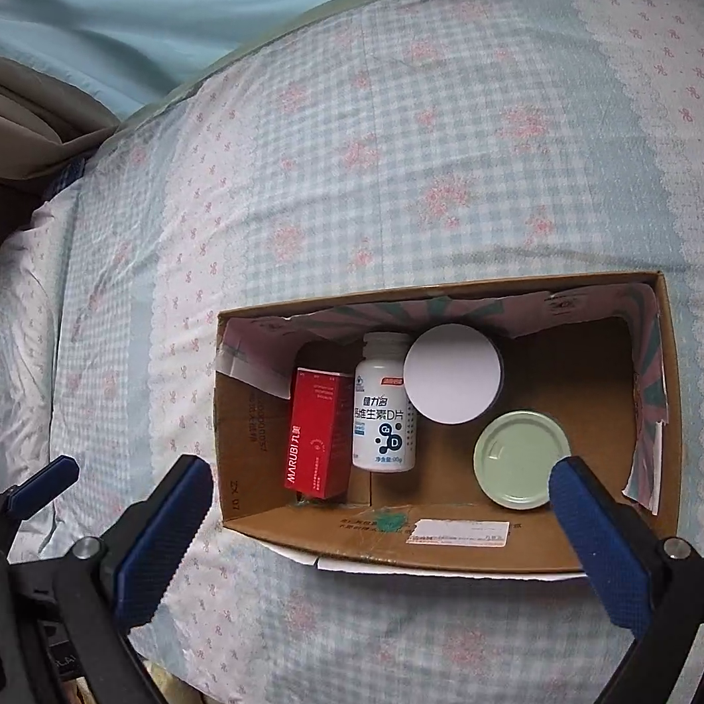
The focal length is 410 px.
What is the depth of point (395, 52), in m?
0.377
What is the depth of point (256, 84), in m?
0.471
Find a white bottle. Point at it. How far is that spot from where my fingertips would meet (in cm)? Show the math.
Where the fingertips would meet: pixel (381, 458), depth: about 12.9 cm
White bottle: pixel (385, 417), depth: about 29.2 cm
Forward = object depth - fingertip depth = 29.2 - 12.9 = 16.3 cm
Right of the fingertips: about 0.4 cm
Down from the fingertips: about 1.5 cm
Straight-line distance = sqrt(forward^2 + right^2 + down^2) = sqrt(16.3^2 + 0.4^2 + 1.5^2) = 16.4 cm
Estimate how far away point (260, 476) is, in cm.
31.8
